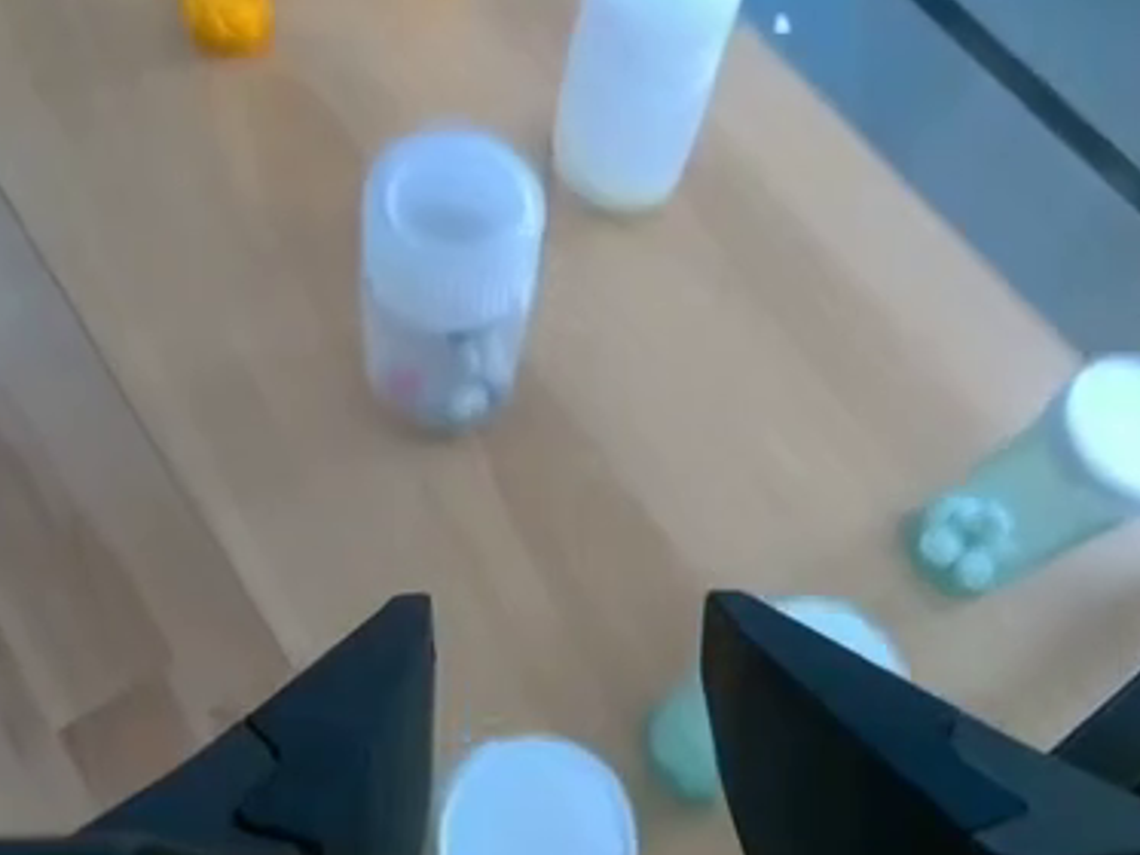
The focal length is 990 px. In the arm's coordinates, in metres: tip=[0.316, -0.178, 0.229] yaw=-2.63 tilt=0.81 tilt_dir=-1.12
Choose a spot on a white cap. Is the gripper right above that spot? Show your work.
White cap: pixel (536, 825)
Where the gripper would land: (515, 764)
Error right in the image: about -0.003 m
Error up in the image: about -0.018 m
Image right, in the arm's axes = (cos(yaw), sin(yaw)) = (cos(-2.63), sin(-2.63)) = (-0.872, -0.490)
Image up, in the arm's axes = (-sin(yaw), cos(yaw)) = (0.490, -0.872)
Move = error right * image right + error up * image up = -0.003 * (-0.872, -0.490) + (-0.018) * (0.490, -0.872) = (-0.006, 0.017) m
Goal = tip + move = (0.316, -0.178) + (-0.006, 0.017) = (0.310, -0.161) m
Length of the move = sqrt((-0.006)^2 + 0.017^2) = 0.018 m
Lined up (within 0.02 m)? 0.018 < 0.02, so yes
